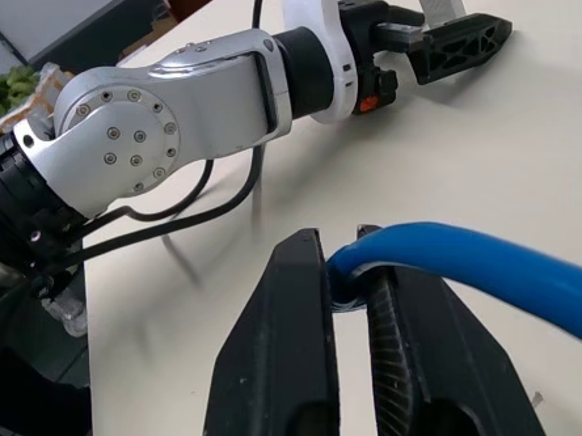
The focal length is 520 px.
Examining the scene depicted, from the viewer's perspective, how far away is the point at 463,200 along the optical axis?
9.36 inches

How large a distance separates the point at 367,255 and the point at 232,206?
248 millimetres

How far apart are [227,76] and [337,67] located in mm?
59

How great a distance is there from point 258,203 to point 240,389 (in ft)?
0.82

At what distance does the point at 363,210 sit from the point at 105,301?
17.1cm

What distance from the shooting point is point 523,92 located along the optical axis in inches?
10.47

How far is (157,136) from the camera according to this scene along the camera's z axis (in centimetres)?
24.2

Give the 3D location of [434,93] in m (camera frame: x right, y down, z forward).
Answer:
(0.084, -0.073, 0.300)

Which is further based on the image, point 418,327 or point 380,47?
point 380,47

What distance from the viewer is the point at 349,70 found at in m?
0.27

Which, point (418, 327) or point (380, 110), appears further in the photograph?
point (380, 110)

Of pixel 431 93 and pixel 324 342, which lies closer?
pixel 324 342

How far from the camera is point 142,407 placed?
250mm

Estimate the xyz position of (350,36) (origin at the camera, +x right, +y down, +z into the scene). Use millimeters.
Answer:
(31, -94, 264)

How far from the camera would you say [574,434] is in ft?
0.51

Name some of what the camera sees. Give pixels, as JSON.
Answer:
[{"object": "blue cable", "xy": [530, 284]}]

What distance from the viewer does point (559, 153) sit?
22.9cm

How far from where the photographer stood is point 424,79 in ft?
0.94
